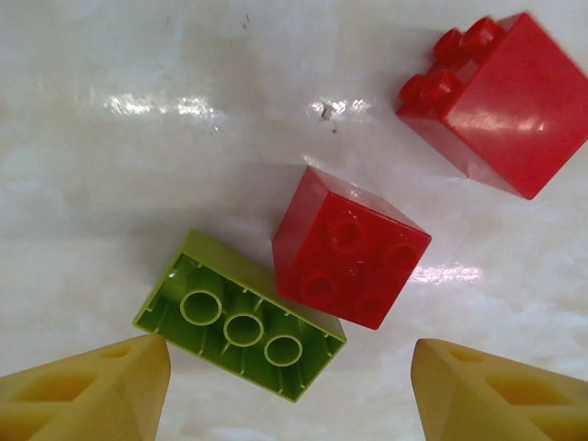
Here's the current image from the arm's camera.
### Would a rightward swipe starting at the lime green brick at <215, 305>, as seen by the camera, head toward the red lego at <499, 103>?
yes

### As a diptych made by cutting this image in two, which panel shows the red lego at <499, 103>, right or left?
right

